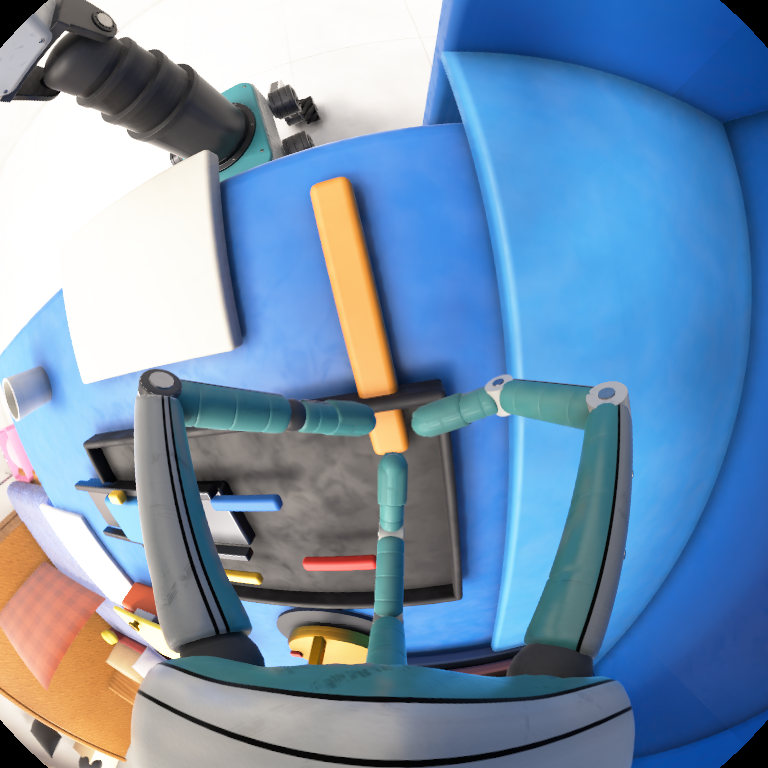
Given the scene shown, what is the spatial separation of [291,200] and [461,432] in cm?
27.1

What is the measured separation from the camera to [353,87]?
2.362ft

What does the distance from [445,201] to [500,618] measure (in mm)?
582

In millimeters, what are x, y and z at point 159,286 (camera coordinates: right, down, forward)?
(-218, -95, 233)

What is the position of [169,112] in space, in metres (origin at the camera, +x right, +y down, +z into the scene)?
(-0.346, -0.438, 0.267)

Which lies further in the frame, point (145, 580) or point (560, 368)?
point (145, 580)

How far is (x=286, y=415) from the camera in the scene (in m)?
0.105

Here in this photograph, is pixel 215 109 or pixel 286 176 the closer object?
pixel 286 176

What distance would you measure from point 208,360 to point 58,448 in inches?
19.85

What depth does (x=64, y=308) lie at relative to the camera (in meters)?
0.266

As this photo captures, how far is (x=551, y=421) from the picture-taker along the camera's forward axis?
9.5 cm

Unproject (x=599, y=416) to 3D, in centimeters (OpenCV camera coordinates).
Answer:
(5.9, 0.9, 6.9)

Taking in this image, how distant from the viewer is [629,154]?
164 millimetres

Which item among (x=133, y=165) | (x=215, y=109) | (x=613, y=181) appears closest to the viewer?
(x=613, y=181)

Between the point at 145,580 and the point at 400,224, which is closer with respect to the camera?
the point at 400,224

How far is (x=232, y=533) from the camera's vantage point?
32.8cm

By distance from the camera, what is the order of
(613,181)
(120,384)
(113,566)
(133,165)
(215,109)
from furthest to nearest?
(133,165) > (113,566) > (215,109) > (120,384) > (613,181)

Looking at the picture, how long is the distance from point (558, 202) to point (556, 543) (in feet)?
1.236

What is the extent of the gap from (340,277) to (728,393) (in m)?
0.524

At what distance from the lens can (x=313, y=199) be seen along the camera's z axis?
0.694 ft

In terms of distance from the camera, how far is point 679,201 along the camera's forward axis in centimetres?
17.0

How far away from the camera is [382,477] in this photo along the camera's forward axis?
146 mm

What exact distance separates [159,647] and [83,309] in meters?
0.743
